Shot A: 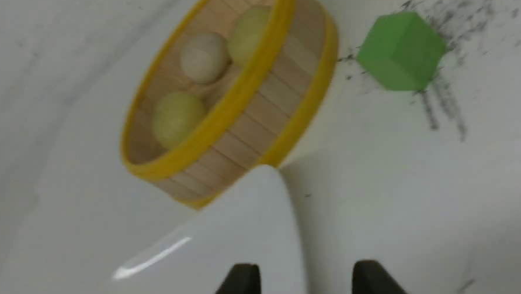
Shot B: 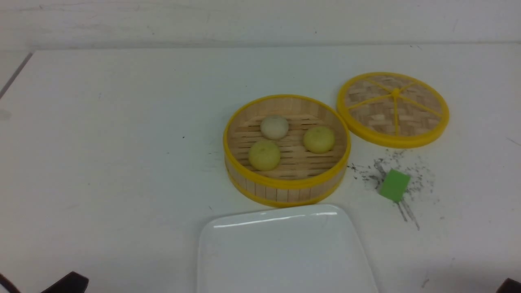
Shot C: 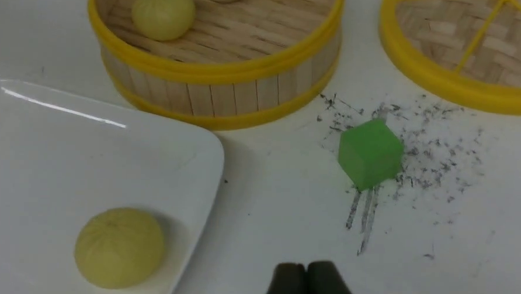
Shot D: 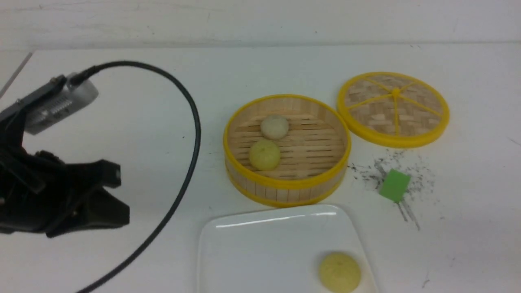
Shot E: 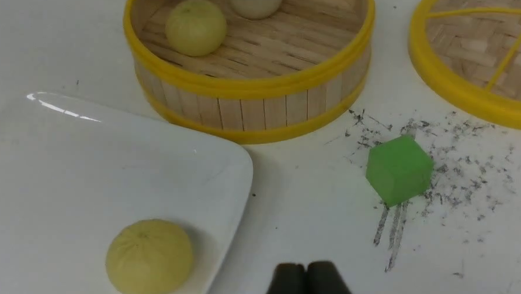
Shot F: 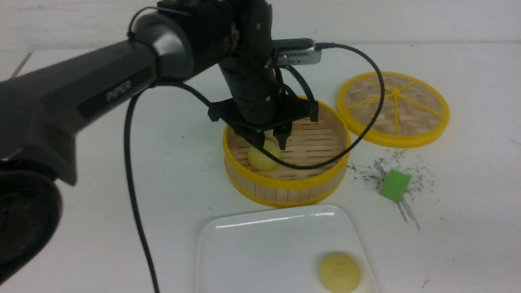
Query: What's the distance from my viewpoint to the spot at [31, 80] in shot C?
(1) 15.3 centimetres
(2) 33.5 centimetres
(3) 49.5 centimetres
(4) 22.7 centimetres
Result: (3) 49.5 centimetres
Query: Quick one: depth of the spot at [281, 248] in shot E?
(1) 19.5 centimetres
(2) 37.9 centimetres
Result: (2) 37.9 centimetres
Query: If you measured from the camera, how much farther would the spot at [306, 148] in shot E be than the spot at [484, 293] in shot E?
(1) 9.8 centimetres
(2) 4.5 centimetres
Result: (1) 9.8 centimetres
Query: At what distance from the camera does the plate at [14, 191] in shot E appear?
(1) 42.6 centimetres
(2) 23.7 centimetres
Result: (1) 42.6 centimetres
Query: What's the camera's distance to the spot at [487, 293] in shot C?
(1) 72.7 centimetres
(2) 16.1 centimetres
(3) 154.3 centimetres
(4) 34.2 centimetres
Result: (4) 34.2 centimetres
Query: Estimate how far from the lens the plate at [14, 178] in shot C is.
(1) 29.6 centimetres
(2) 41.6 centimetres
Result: (2) 41.6 centimetres
